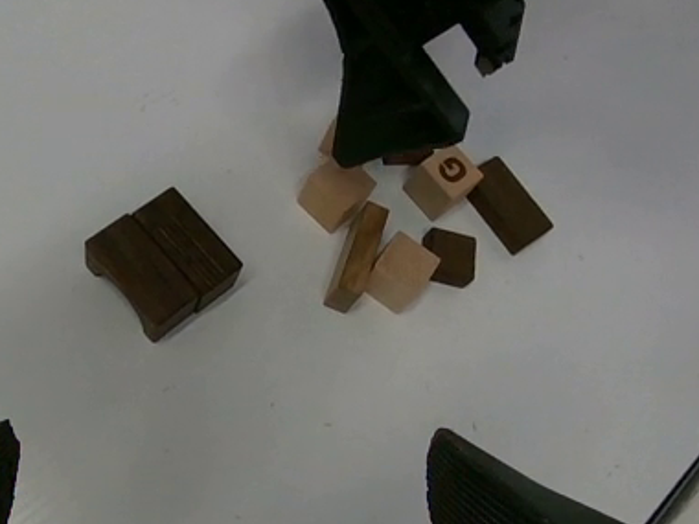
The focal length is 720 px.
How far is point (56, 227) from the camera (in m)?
0.41
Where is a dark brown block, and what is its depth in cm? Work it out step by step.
Location: (508, 208)
Opposite edges: (484, 179), (534, 241)
Apparent span = sqrt((534 - 484)**2 + (241 - 179)**2) = 80 px
Physical span ~ 5.0 cm
Depth = focal length * physical span / apparent span = 720 * 5.0 / 80 = 45.0 cm
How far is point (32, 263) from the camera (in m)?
0.40
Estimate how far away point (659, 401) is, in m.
0.45
